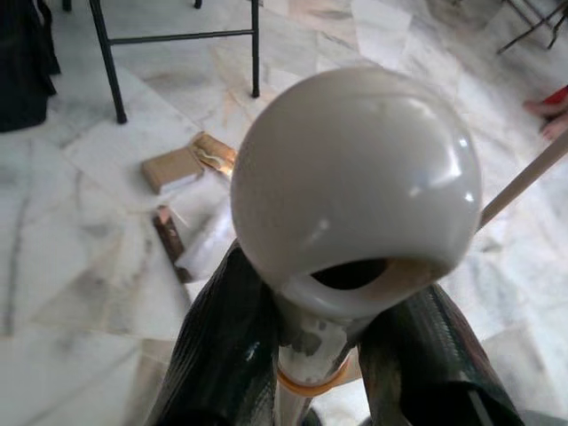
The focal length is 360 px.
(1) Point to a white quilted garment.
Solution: This photo doesn't show any white quilted garment.
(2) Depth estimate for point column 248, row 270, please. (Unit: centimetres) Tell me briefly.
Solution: Looking through the camera, point column 248, row 270 is about 6.8 centimetres away.
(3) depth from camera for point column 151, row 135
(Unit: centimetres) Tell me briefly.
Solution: The range from the camera to point column 151, row 135 is 90.9 centimetres.
